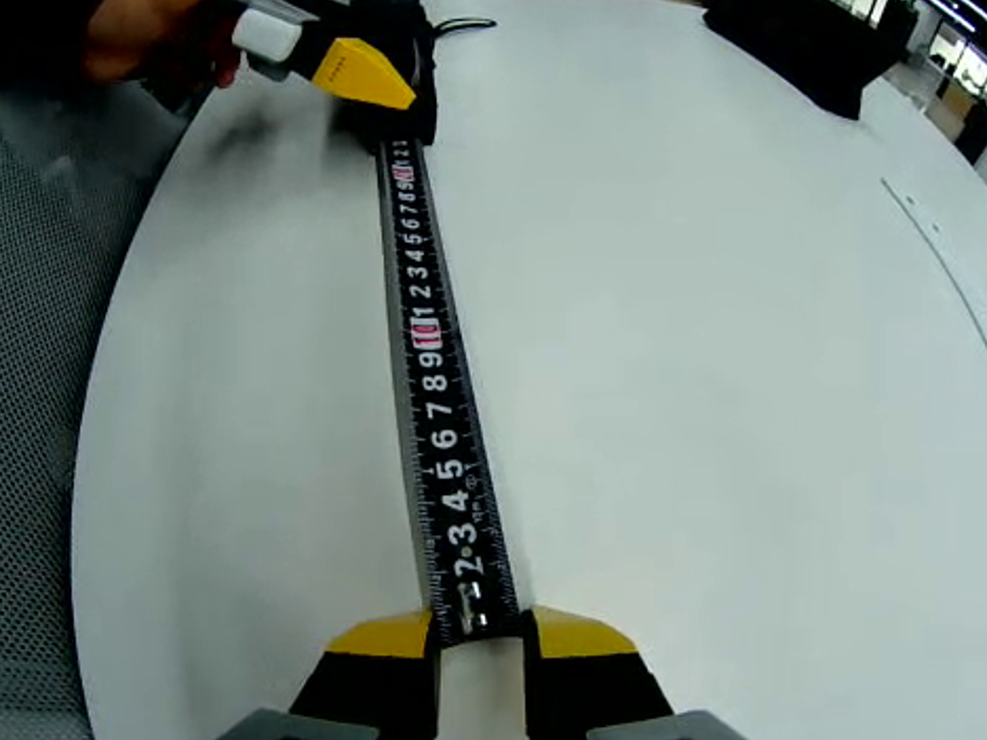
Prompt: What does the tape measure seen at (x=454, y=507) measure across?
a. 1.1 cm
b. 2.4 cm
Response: b. 2.4 cm

